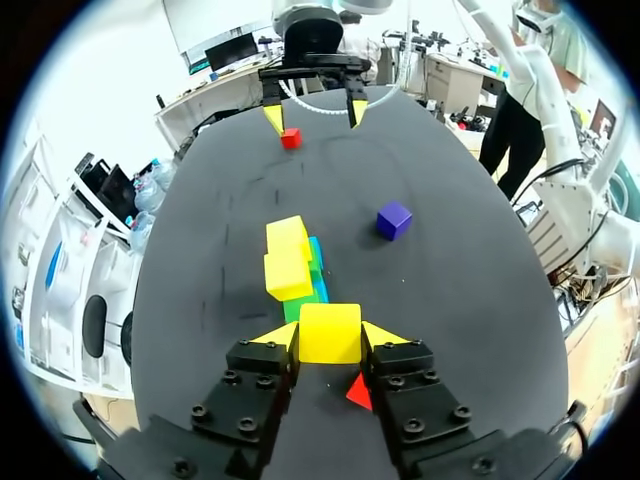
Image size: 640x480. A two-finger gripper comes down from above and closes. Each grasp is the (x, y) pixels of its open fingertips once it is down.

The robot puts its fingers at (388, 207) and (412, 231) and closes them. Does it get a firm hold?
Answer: Yes

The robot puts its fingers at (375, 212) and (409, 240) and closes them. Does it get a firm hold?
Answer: Yes

